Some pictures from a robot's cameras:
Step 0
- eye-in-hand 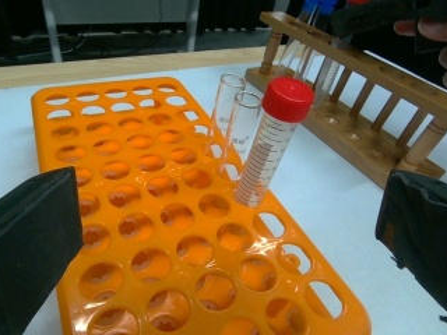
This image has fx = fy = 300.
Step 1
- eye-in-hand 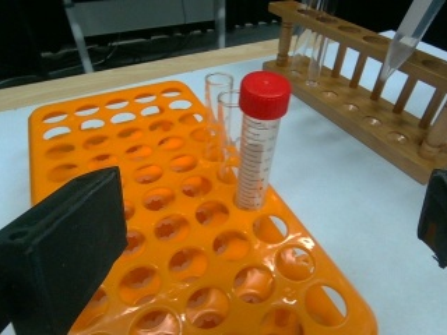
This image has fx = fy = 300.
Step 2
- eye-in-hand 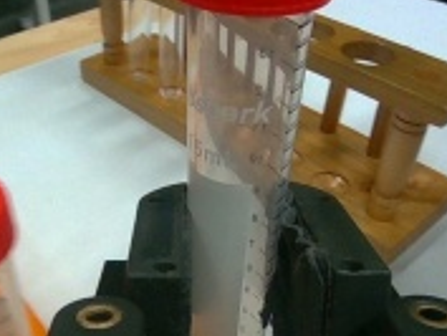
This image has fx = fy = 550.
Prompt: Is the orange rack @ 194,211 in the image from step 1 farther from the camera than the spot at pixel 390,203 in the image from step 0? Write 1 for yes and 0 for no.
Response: 1

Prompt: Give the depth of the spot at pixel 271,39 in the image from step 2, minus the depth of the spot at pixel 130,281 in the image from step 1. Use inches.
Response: -3.0 inches.

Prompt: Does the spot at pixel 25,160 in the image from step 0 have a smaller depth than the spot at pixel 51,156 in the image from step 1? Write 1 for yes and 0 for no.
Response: 0

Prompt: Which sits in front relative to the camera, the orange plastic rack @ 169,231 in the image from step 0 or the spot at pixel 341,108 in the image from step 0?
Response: The orange plastic rack @ 169,231 in the image from step 0.

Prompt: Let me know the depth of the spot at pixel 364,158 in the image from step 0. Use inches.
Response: 11.7 inches.

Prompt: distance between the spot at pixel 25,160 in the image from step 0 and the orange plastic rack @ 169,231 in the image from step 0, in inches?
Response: 6.3 inches.

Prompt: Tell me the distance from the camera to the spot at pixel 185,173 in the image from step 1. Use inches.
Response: 7.3 inches.

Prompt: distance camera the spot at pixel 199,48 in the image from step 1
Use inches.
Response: 80.0 inches.

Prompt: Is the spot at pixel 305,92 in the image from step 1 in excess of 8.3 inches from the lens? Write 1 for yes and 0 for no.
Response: 1

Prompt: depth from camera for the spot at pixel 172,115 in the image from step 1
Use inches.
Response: 9.2 inches.

